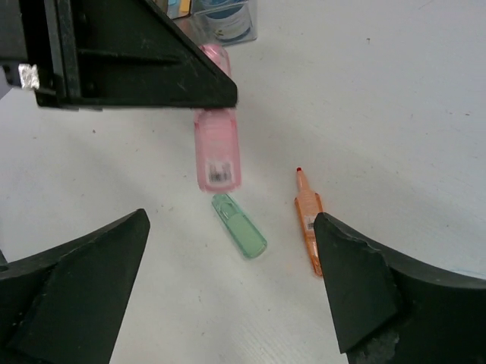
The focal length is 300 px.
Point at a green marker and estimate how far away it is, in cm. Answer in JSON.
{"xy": [252, 244], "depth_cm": 30.7}
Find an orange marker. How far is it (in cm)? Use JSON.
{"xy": [307, 200], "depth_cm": 30.7}
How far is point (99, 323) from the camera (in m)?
0.100
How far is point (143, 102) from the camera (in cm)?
15.3
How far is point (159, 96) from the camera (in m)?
0.156
